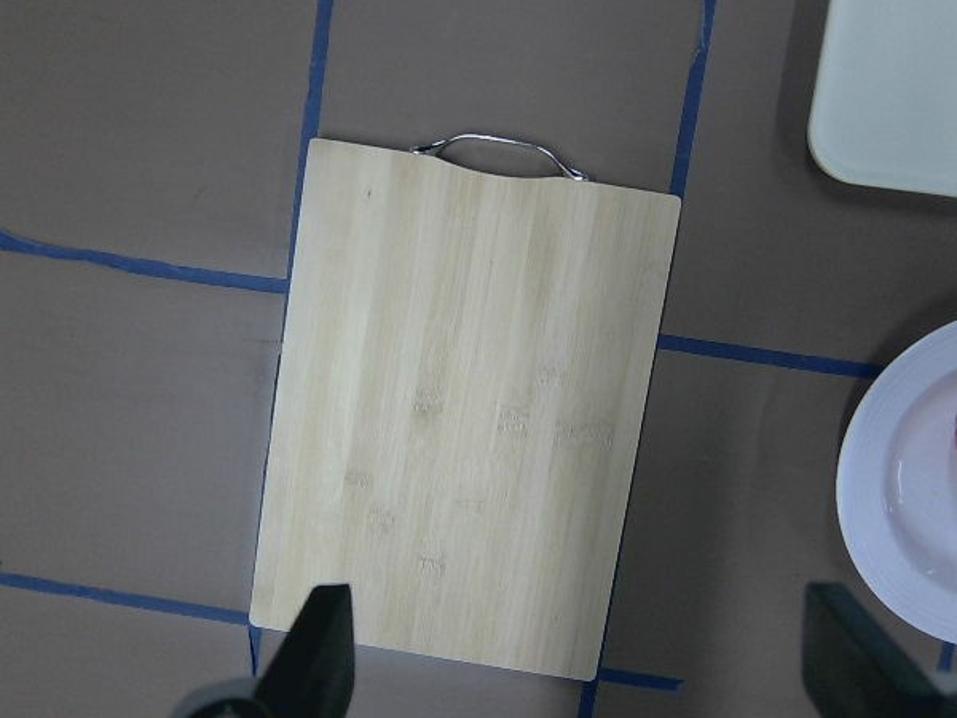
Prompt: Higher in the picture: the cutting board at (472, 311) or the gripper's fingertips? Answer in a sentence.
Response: In the picture, the cutting board at (472, 311) appears higher than the gripper's fingertips.

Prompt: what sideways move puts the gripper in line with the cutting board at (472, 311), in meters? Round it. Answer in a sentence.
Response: Lining my fingers up with the cutting board at (472, 311) takes a sideways move of 0.04 meters left.

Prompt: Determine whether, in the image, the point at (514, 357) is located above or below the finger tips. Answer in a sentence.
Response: The point at (514, 357) appears above the finger tips in the image.

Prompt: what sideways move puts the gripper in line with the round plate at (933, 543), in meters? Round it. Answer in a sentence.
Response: Lining my fingers up with the round plate at (933, 543) takes a sideways move of 0.26 meters right.

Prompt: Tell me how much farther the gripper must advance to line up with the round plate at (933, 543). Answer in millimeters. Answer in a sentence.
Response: In the pointing direction, the distance still to close between the jaws and the round plate at (933, 543) is 322 millimeters.

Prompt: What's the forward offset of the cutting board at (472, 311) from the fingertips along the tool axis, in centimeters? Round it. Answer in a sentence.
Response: In the gripper's forward direction, the gap from the tips to the cutting board at (472, 311) measures 33 centimeters.

